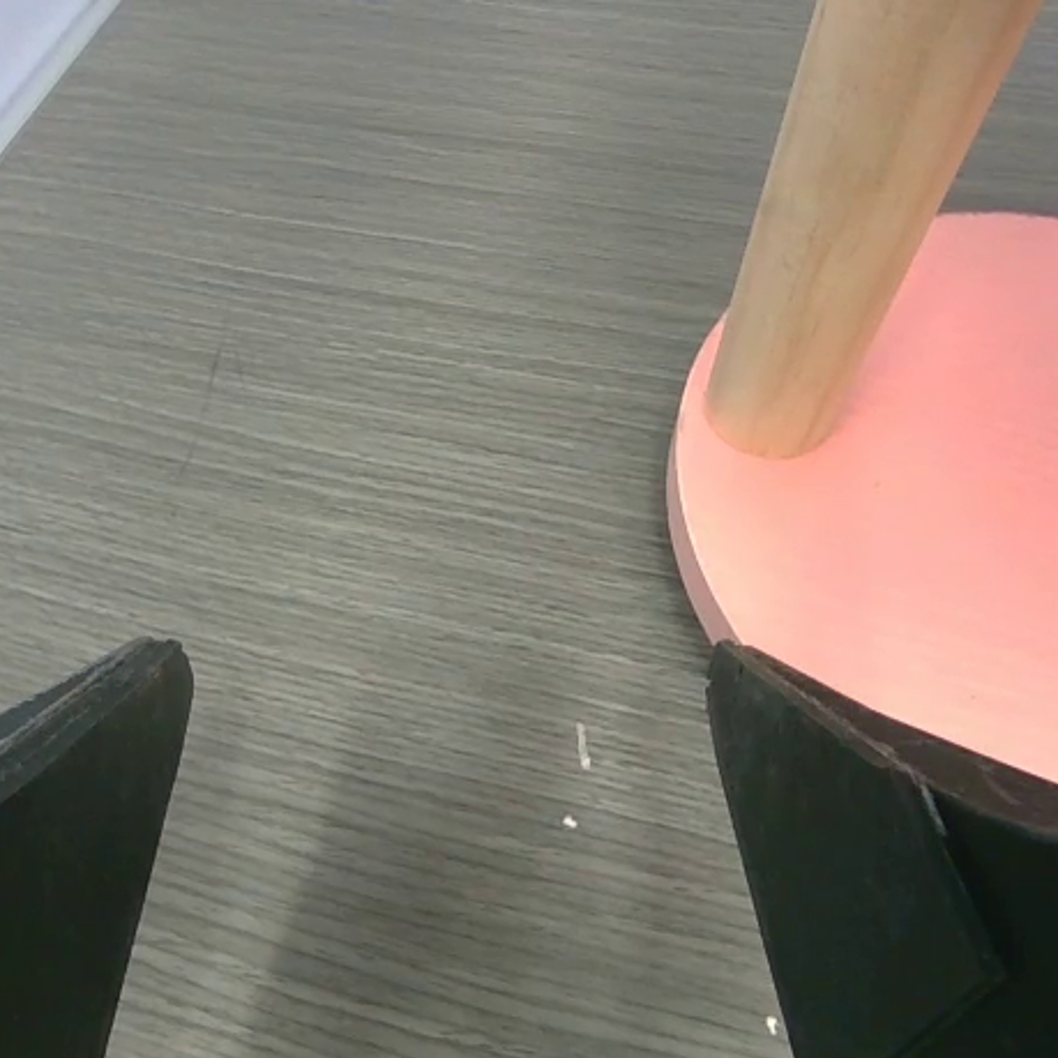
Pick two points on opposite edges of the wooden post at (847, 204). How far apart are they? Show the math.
Real size ≈ 2.9 cm
Opposite edges: (770, 167), (920, 240)
Size in the image = √((920 − 770)² + (240 − 167)²) = 167 px
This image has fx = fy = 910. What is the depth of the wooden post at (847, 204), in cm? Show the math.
Distance from the camera = focal length × real size ÷ size in the image = 910 × 2.9 ÷ 167 = 15.8 cm
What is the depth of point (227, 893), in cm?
19.5
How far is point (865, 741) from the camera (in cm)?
10.0
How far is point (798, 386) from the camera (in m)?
0.191
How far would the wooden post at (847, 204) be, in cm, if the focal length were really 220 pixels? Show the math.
Distance from the camera = focal length × real size ÷ size in the image = 220 × 2.9 ÷ 167 = 3.8 cm
